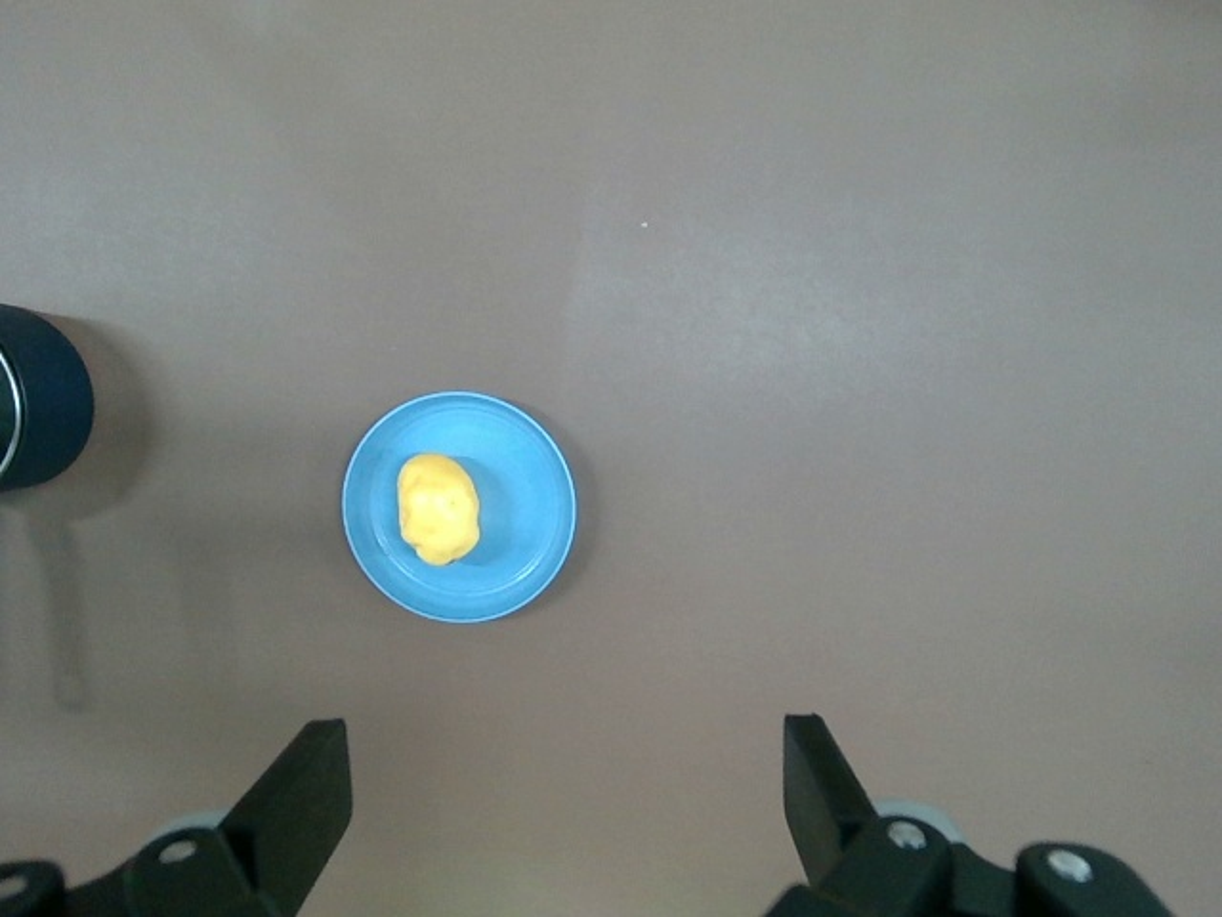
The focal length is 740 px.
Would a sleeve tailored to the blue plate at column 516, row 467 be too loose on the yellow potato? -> yes
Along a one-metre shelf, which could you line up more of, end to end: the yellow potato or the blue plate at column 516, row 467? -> the yellow potato
